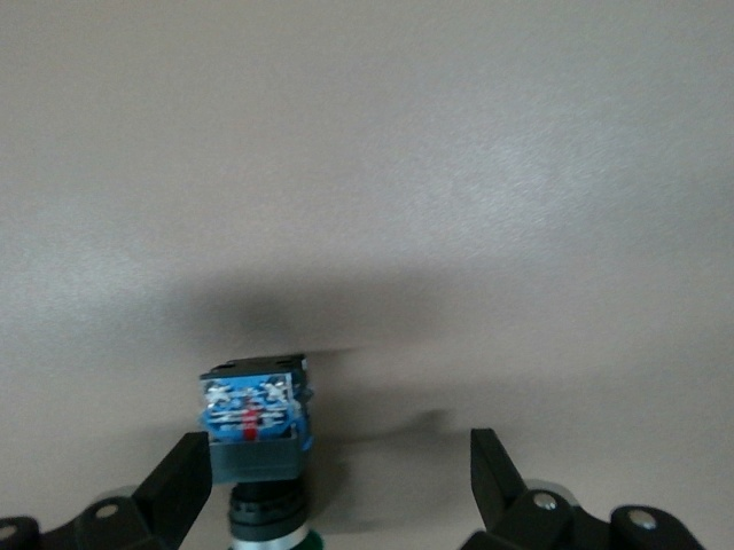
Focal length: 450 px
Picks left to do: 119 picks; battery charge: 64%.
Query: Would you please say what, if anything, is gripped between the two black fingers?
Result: Nothing is gripped
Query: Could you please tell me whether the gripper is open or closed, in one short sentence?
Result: The gripper is open.
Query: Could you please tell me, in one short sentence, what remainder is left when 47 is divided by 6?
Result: The remainder is 5.
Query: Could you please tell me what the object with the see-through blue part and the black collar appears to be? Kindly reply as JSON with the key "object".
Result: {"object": "push-button switch"}
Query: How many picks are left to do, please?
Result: 119 picks
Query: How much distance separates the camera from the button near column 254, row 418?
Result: Somewhere near 0.157 meters.
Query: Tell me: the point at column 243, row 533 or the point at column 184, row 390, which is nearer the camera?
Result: The point at column 243, row 533, by the look of it.
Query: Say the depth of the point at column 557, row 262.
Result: About 0.169 meters from the camera.
